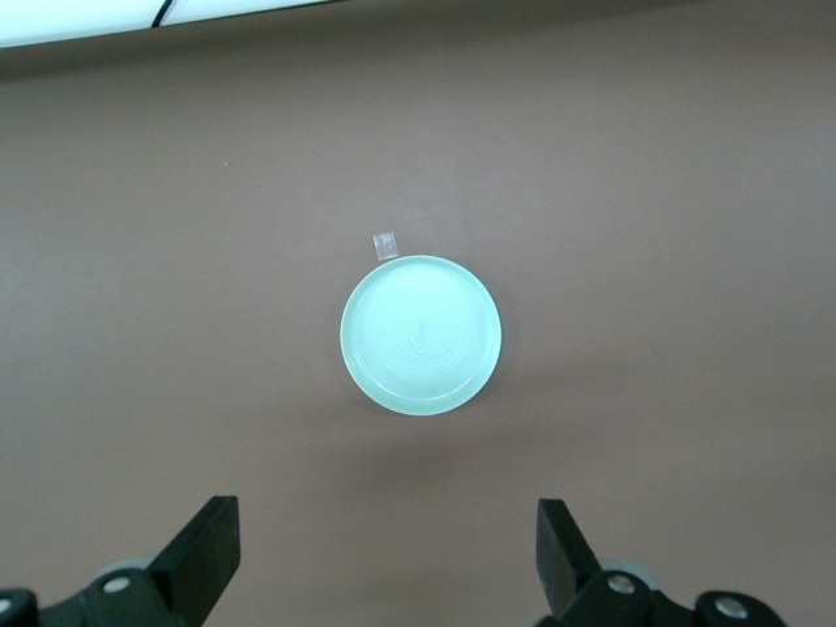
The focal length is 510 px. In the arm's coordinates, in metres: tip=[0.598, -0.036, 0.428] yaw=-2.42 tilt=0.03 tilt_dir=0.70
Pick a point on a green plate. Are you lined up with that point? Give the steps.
Green plate: at (419, 329)
Where the gripper would land: (426, 340)
Error right in the picture ≈ -0.008 m
Error up in the picture ≈ 0.012 m
Picture right, in the arm's axes = (cos(yaw), sin(yaw)) = (cos(-2.42), sin(-2.42)) = (-0.751, -0.661)
Picture up, in the arm's axes = (-sin(yaw), cos(yaw)) = (0.661, -0.751)
Move = error right × picture right + error up × picture up = -0.008 × (-0.751, -0.661) + 0.012 × (0.661, -0.751) = (0.014, -0.004) m
New position = tip + move = (0.598, -0.036) + (0.014, -0.004) = (0.612, -0.040) m
Length of the move = √(0.014² + (-0.004)²) = 0.015 m
Lined up (within 0.02 m)? 0.015 < 0.02, so yes
